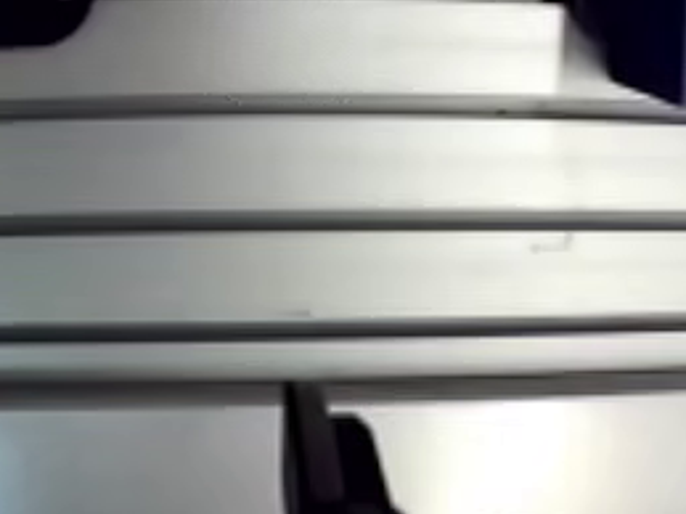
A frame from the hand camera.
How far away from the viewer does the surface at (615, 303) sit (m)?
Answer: roughly 0.466 meters
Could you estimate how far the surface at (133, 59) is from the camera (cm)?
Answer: roughly 40.6 centimeters
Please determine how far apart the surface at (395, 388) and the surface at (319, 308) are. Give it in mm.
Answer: roughly 52 millimeters
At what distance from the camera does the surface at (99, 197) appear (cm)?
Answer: roughly 42.0 centimeters
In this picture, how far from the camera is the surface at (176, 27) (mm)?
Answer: roughly 405 millimeters
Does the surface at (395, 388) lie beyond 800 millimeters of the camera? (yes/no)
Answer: no
